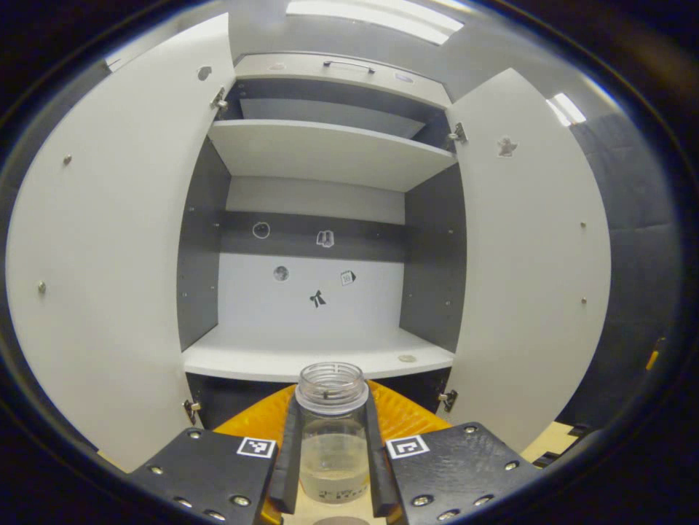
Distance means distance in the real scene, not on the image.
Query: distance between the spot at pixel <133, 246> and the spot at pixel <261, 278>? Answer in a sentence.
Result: The real-world distance between the spot at pixel <133, 246> and the spot at pixel <261, 278> is approximately 0.415 metres.
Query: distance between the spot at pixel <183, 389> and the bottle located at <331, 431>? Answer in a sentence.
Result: The real-world distance between the spot at pixel <183, 389> and the bottle located at <331, 431> is approximately 0.321 metres.
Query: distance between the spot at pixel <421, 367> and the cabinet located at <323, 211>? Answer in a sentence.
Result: The real-world distance between the spot at pixel <421, 367> and the cabinet located at <323, 211> is approximately 0.492 metres.
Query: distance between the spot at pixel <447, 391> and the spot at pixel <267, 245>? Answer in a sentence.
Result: The real-world distance between the spot at pixel <447, 391> and the spot at pixel <267, 245> is approximately 0.581 metres.
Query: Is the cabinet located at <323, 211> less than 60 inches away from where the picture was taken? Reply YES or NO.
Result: YES.
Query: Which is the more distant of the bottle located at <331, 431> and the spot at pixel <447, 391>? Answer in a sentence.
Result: From the camera's viewpoint, the farther of the bottle located at <331, 431> and the spot at pixel <447, 391> is the spot at pixel <447, 391>.
